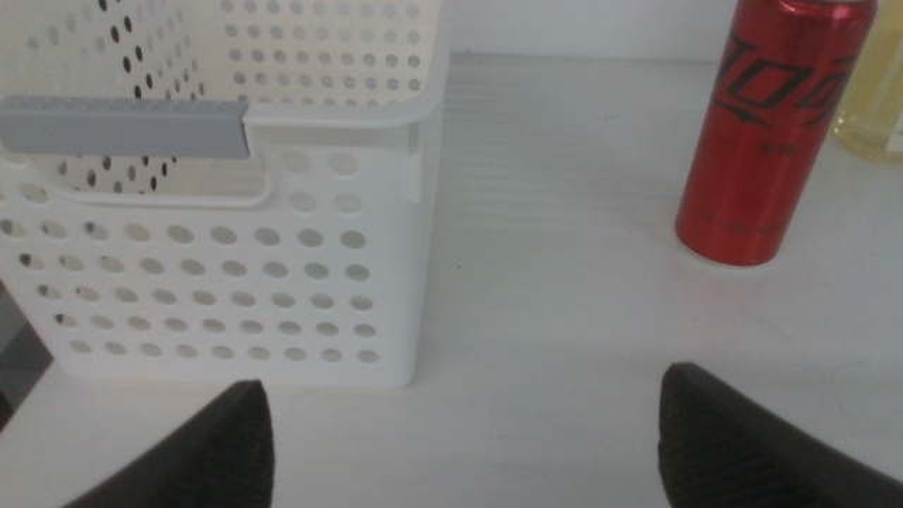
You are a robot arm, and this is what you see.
aligned with the dustbin @ column 241, row 212 within 4.3 cm?
no
